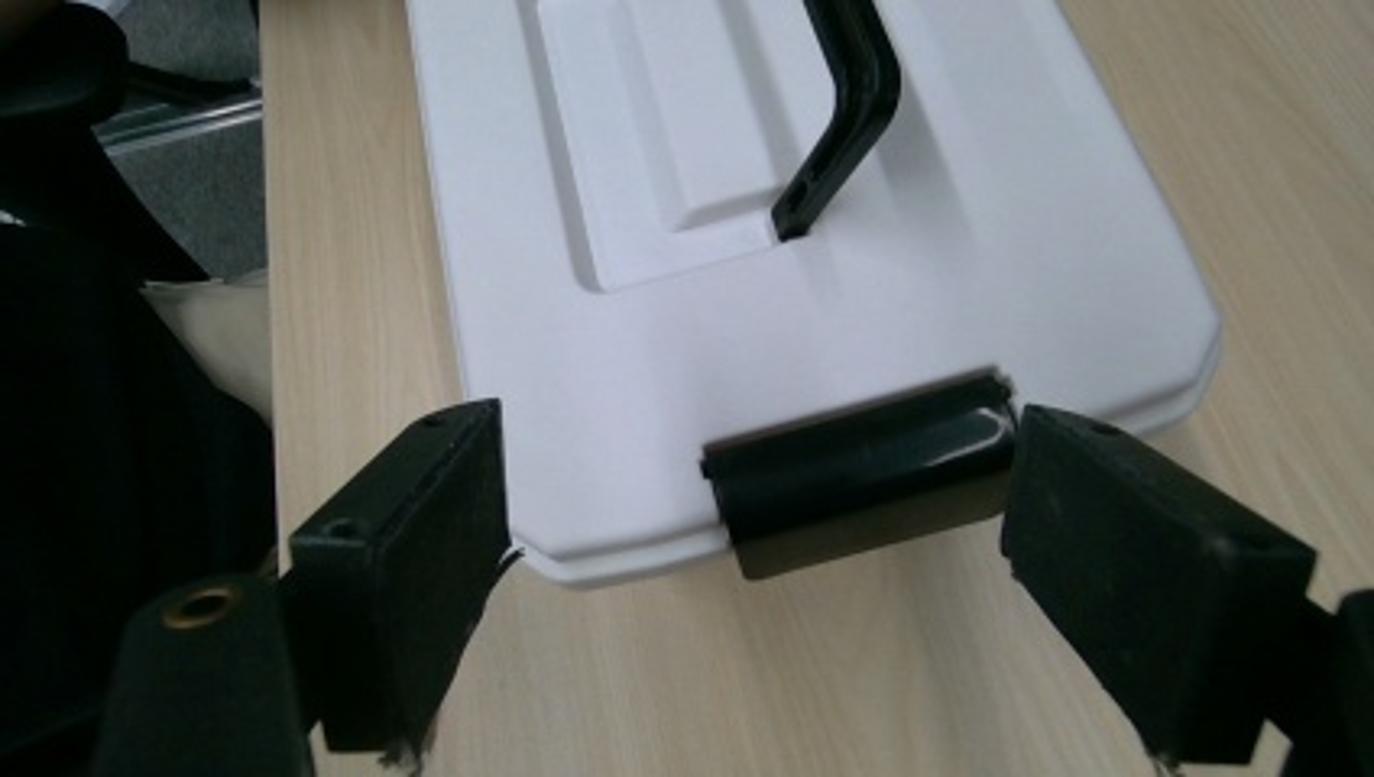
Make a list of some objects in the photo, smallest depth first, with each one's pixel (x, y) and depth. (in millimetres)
- white plastic box: [607, 176]; 190 mm
- black office chair: [128, 477]; 370 mm

